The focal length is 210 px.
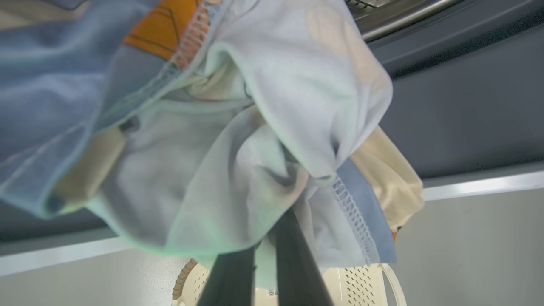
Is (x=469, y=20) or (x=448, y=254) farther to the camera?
(x=448, y=254)

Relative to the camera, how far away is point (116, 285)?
1.223 ft

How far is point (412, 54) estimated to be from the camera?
0.340ft

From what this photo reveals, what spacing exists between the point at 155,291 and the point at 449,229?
57.9cm

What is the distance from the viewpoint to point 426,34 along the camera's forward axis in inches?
3.92

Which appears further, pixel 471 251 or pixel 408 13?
pixel 471 251

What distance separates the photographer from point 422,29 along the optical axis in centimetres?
10.1

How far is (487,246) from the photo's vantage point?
0.391m

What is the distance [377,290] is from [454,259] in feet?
0.724

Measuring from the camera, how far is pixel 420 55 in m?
0.102

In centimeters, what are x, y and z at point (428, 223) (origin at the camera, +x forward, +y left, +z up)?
(39.6, -31.0, -15.0)

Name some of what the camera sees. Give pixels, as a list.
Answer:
- clothes [213, 149]

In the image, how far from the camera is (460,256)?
38.9cm

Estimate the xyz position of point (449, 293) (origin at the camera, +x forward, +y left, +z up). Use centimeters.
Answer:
(37.9, -35.0, -28.5)

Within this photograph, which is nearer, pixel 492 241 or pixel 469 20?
pixel 469 20

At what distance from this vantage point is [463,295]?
0.379 m

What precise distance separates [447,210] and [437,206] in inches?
0.92

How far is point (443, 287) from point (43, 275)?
2.511ft
